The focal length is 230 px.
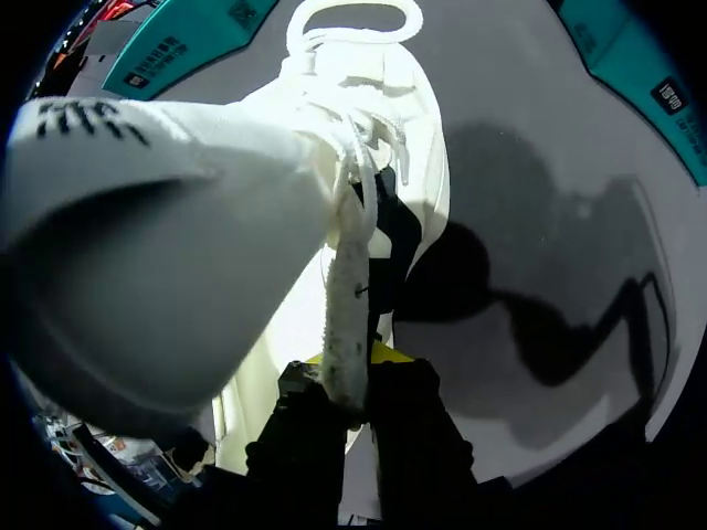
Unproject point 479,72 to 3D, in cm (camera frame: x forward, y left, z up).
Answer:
(12.7, -9.8, 14.6)

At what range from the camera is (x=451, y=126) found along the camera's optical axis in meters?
0.138

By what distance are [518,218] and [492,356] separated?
9.8 centimetres

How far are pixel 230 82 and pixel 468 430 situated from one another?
43.4cm

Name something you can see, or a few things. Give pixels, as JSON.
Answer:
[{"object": "shoe tongue", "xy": [155, 243]}]

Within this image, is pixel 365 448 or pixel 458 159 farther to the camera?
pixel 365 448

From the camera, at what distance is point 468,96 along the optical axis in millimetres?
132

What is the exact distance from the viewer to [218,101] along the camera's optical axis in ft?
0.643

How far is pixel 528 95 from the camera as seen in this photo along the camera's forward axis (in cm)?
11.7

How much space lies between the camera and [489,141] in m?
0.131

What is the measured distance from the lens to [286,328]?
0.574 ft

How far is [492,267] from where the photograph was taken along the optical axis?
0.136 m

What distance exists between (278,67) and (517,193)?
0.804ft

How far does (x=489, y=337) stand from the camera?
0.449 feet

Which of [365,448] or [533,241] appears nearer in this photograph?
[533,241]

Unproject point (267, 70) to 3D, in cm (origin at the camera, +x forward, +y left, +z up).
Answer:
(17.7, 9.6, 19.4)

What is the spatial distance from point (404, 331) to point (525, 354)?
9.7 cm

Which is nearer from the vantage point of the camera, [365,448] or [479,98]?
[479,98]
